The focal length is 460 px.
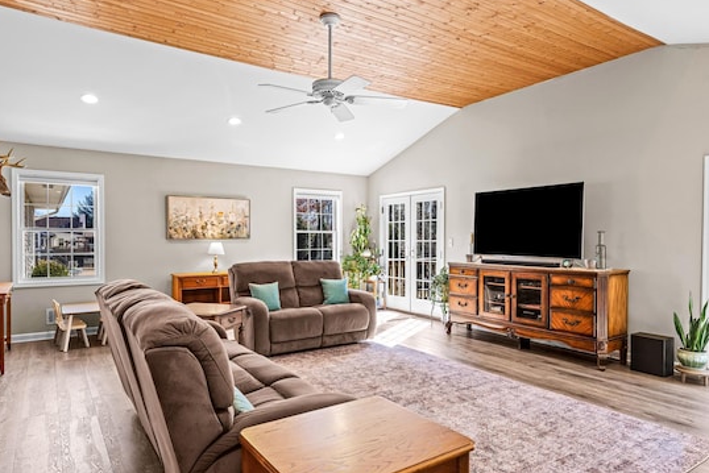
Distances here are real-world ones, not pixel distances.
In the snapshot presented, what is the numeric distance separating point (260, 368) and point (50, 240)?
15.0 feet

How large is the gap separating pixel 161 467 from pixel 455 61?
4492mm

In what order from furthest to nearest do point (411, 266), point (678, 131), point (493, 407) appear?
point (411, 266) > point (678, 131) > point (493, 407)

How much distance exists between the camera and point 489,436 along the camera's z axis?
3.07 m

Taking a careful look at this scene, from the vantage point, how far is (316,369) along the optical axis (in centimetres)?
457

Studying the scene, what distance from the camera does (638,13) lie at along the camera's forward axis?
12.5 feet

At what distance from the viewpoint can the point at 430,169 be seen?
288 inches

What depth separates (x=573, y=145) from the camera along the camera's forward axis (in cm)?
542

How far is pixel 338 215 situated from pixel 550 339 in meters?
4.43

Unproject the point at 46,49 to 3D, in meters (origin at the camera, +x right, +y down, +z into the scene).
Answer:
(-2.75, -1.67, 4.09)

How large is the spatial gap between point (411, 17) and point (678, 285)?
11.8ft

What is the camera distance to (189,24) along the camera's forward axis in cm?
389

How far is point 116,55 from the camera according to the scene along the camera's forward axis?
172 inches

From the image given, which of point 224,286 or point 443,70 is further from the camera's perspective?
point 224,286

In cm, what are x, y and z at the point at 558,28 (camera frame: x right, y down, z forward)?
(181, -185, 418)

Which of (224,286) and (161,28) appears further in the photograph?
(224,286)

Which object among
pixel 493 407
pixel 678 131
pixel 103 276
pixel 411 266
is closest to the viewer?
pixel 493 407

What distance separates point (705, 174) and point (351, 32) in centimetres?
351

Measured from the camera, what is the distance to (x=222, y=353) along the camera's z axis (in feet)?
5.96

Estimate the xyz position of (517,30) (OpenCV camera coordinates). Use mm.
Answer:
(1456, -1843, 4204)

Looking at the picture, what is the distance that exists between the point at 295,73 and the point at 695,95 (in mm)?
3945

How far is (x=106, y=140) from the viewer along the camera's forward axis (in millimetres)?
5964
